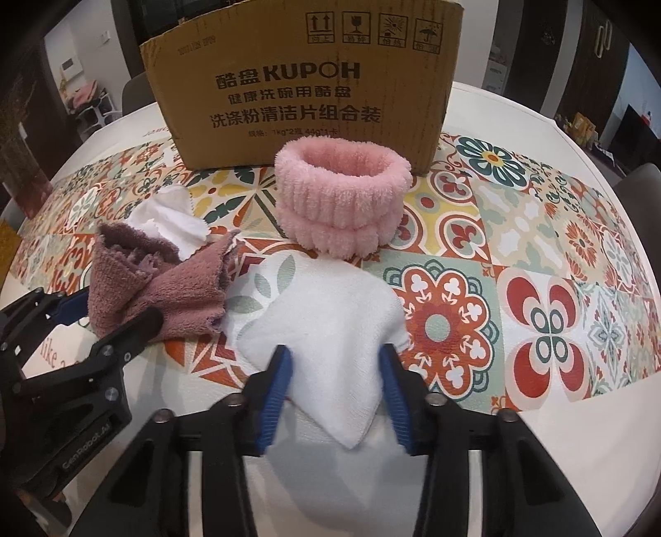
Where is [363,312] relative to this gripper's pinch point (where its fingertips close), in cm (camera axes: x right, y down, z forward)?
(1.4, -2.2, 0.2)

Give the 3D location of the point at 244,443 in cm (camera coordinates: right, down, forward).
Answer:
(-2.7, 4.8, 6.3)

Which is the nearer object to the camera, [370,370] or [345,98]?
[370,370]

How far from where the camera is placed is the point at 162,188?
199 mm

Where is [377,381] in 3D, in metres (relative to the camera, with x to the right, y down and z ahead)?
(0.021, 0.046, 0.115)

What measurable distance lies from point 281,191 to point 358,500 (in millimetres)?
170

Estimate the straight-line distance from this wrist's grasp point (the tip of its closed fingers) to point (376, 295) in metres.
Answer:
0.038

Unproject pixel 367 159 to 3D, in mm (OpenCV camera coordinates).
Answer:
(19, -73, 135)

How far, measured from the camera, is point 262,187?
19.2 cm

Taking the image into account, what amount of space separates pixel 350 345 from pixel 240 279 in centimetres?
7.9

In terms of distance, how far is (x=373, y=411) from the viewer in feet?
0.362

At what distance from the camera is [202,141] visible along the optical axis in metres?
0.176

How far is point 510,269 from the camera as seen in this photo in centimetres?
15.0

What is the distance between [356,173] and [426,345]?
0.107 m

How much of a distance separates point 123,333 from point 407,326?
0.503 ft

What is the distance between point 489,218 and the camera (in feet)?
0.566

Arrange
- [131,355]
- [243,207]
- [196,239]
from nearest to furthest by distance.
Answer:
[131,355] < [196,239] < [243,207]

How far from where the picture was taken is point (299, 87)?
5.26 inches

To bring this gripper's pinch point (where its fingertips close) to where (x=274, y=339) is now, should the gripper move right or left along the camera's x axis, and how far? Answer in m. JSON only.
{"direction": "left", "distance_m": 0.033}

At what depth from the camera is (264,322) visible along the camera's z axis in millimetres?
136

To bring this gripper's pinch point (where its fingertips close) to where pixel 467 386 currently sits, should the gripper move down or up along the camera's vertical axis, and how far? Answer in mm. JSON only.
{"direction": "down", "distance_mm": 18}

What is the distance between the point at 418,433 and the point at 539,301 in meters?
0.143

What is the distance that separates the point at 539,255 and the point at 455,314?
106 millimetres

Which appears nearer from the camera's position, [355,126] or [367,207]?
[367,207]

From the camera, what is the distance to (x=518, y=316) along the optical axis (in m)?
0.133

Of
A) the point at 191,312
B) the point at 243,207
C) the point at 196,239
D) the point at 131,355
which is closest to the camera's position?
the point at 131,355
